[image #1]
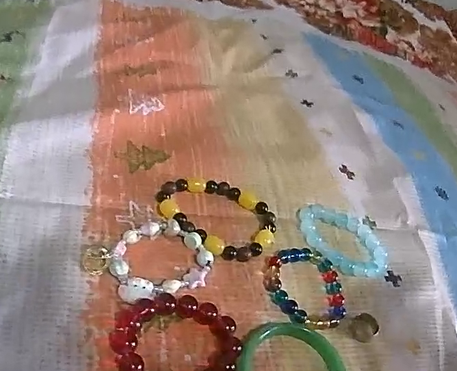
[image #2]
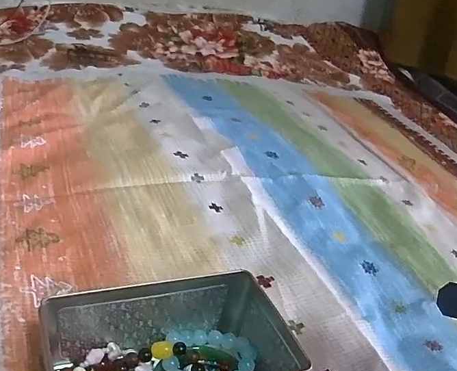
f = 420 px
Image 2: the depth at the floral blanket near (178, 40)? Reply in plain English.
The camera sees the floral blanket near (178, 40) at a depth of 1.031 m.
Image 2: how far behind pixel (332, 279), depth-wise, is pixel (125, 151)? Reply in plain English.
The front-to-back separation from pixel (332, 279) back to pixel (125, 151) is 0.125 m.
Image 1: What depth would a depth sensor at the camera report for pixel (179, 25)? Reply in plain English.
Relative to the camera, pixel (179, 25) sits at a depth of 0.528 m.
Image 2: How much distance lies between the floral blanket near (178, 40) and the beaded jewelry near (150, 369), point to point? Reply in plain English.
The distance separating the floral blanket near (178, 40) and the beaded jewelry near (150, 369) is roughly 0.922 m.
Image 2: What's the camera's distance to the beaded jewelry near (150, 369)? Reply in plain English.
The camera is separated from the beaded jewelry near (150, 369) by 0.254 m.
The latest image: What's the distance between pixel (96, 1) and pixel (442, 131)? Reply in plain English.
Going straight from pixel (96, 1) to pixel (442, 131) covers 0.981 m.
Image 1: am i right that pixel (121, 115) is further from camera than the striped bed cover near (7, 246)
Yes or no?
Yes
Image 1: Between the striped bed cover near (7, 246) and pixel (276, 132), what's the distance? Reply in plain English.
Pixel (276, 132) lies at a distance from the striped bed cover near (7, 246) of about 0.268 m.
